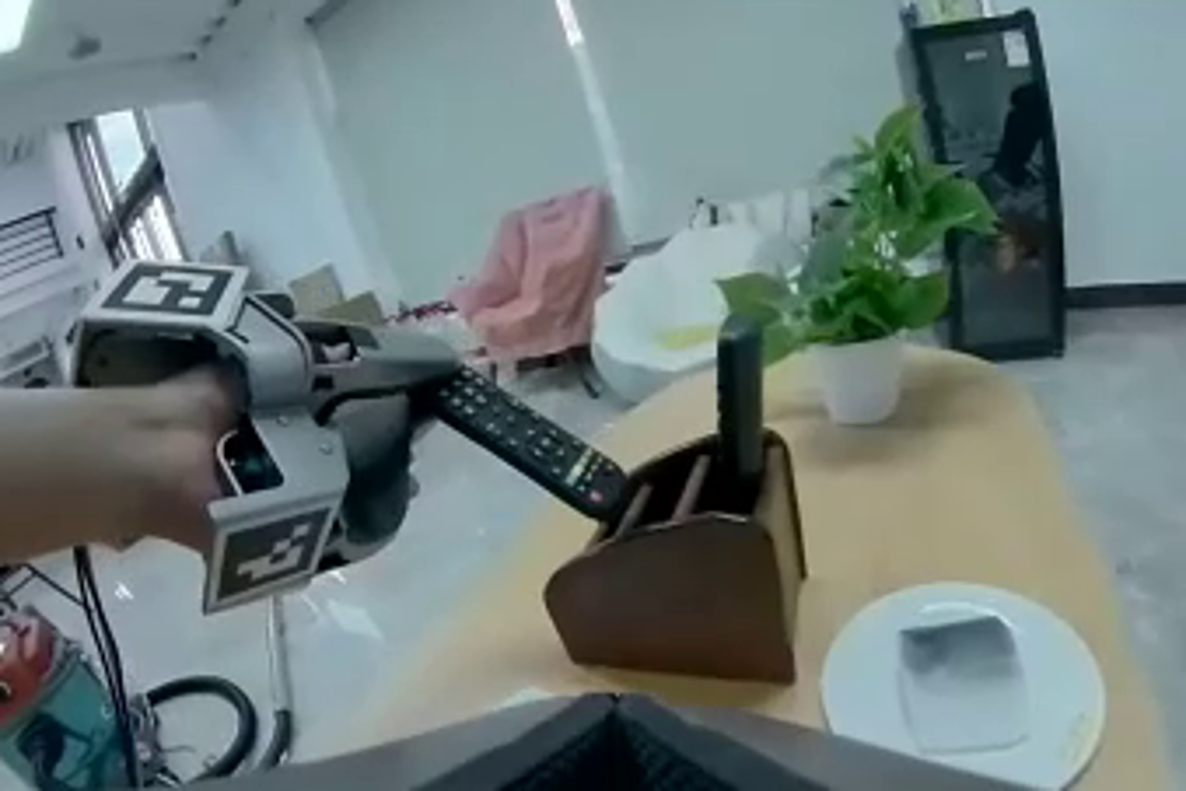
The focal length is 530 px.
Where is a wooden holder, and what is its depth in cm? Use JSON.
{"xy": [680, 593], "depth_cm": 28.5}
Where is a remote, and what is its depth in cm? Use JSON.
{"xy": [484, 411], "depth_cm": 30.7}
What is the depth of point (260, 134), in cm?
297.9
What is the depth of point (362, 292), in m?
3.292
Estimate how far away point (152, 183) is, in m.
4.281
